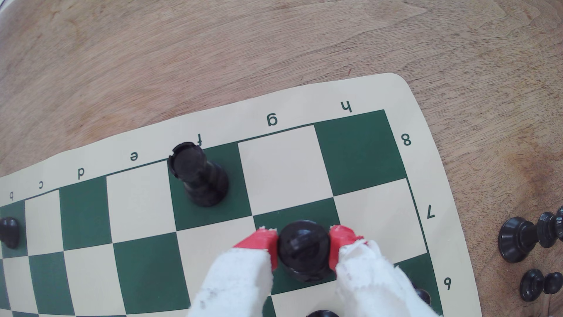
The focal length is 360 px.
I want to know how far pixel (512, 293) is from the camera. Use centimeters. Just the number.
14.6

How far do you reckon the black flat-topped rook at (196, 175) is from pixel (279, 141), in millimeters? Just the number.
48

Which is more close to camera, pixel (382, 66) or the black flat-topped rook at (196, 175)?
black flat-topped rook at (196, 175)

